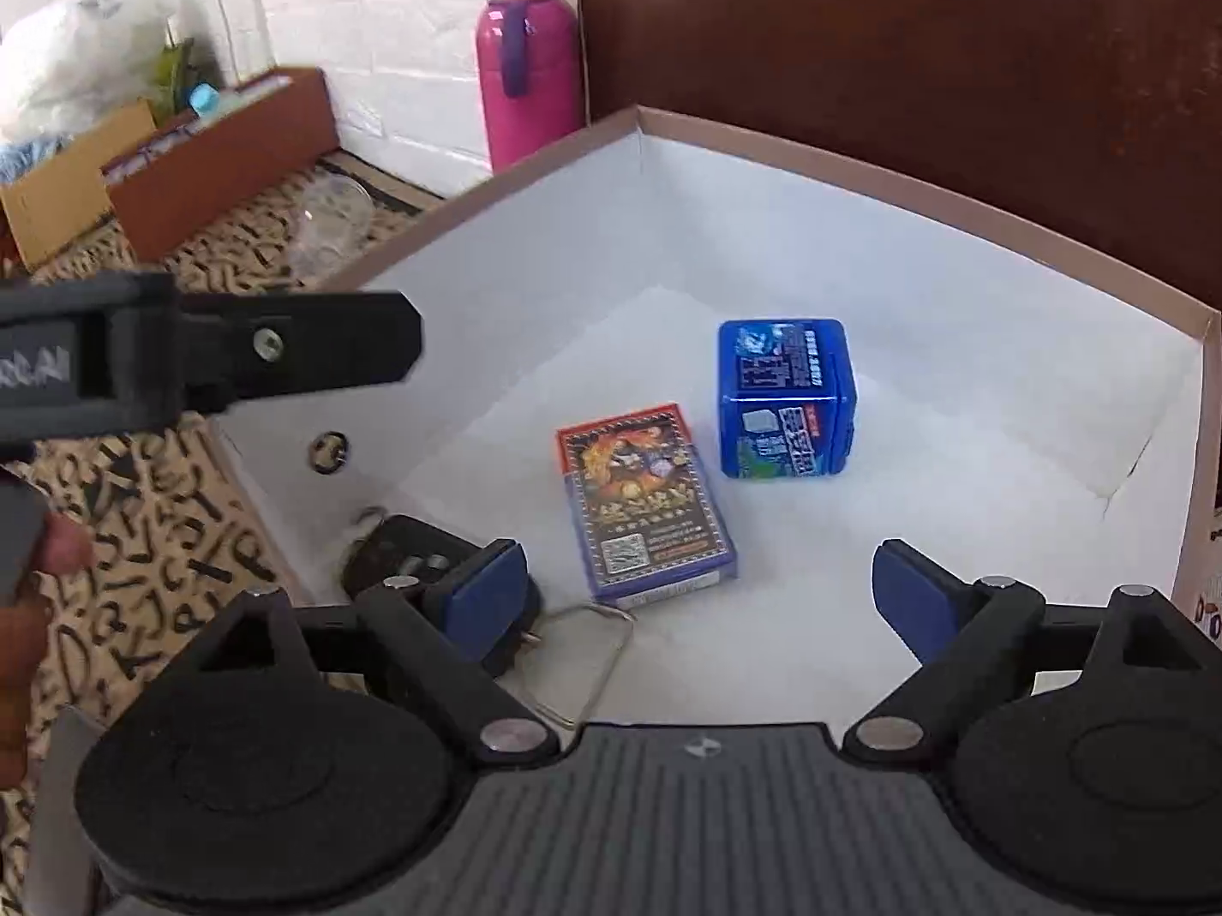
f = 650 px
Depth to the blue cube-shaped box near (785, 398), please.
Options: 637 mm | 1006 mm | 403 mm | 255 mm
255 mm
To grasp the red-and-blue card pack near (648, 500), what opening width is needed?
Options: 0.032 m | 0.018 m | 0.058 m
0.058 m
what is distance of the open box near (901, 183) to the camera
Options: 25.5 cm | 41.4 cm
25.5 cm
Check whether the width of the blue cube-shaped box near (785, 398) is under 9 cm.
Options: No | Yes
Yes
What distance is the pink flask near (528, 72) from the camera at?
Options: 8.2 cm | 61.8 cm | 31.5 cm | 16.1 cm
31.5 cm
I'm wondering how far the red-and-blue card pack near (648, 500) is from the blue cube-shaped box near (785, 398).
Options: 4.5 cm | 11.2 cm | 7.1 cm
7.1 cm
